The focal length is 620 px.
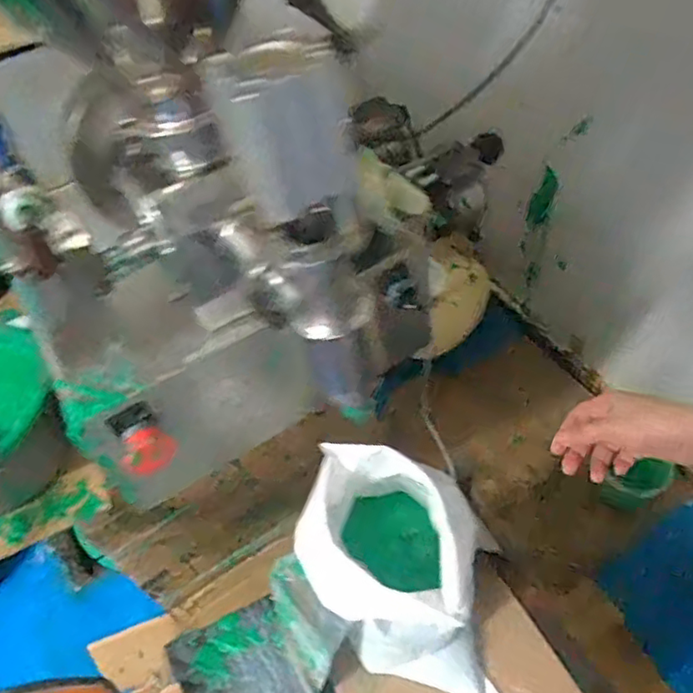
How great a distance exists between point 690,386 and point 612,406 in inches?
38.51

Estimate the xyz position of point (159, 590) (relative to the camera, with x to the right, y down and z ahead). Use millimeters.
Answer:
(-302, 396, 1008)

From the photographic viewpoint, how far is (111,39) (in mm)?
336

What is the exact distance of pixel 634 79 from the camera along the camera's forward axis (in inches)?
42.68

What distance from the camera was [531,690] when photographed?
25.75 inches

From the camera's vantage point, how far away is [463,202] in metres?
1.37

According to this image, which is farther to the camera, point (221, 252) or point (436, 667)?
point (436, 667)

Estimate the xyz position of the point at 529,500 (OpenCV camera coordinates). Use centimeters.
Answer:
(38.8, 32.5, 130.5)

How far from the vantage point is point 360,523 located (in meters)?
0.71

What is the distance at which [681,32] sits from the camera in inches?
36.72

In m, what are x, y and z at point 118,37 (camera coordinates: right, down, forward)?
(-0.121, -0.164, 0.337)

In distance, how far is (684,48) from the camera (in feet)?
3.13

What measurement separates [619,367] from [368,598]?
113.8 cm

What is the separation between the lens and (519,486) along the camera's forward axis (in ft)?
4.33

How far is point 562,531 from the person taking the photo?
1.27 m

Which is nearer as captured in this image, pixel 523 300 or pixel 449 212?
pixel 449 212

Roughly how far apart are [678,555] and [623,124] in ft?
2.75

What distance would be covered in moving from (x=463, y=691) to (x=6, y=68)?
0.69m

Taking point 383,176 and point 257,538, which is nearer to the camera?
point 383,176

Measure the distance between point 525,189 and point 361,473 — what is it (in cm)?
102.3

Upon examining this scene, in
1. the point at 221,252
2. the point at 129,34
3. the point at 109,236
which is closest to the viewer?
the point at 129,34

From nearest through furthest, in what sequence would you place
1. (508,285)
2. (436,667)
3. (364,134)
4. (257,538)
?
(436,667) → (257,538) → (364,134) → (508,285)

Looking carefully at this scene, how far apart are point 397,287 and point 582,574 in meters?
0.92
